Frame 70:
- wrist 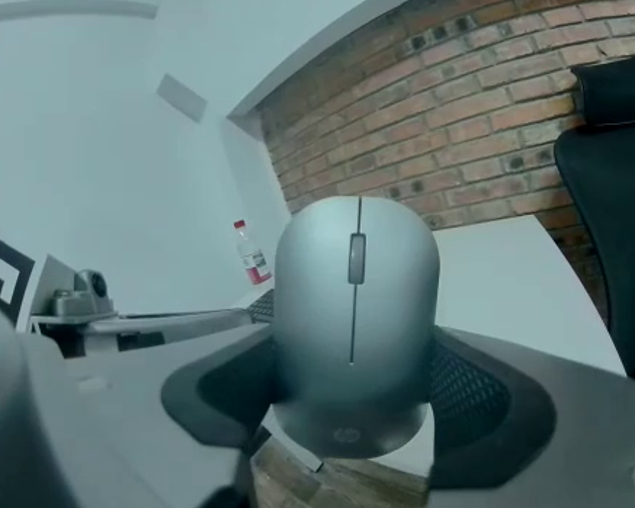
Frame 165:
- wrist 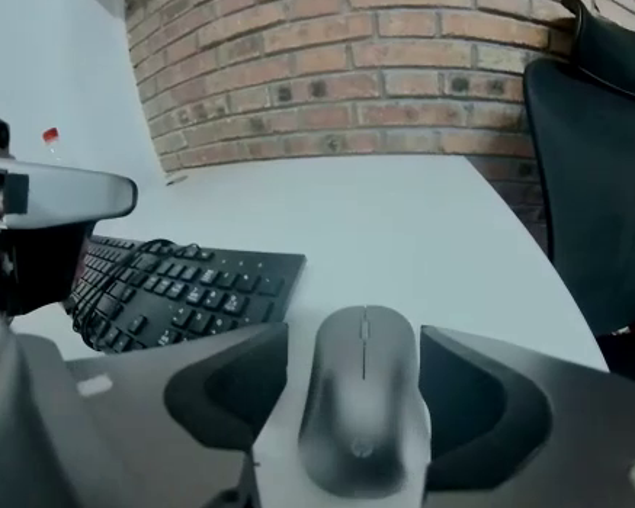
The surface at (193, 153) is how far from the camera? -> 57.4 centimeters.
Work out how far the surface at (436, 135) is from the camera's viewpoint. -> 36.8 centimeters.
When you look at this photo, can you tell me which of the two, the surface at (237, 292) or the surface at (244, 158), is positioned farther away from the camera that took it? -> The surface at (244, 158).
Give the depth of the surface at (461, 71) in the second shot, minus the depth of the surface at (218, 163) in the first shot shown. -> -56.9 centimeters.
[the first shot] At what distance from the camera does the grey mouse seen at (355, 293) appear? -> 7.3 centimeters.
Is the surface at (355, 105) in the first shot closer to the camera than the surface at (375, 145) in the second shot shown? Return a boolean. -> False
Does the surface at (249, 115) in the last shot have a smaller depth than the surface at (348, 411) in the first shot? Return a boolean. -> False
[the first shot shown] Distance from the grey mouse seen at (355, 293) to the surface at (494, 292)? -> 32.3 centimeters.
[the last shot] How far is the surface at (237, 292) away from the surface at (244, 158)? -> 48.5 centimeters.
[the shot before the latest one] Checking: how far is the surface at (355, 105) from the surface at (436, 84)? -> 26.5 centimeters.
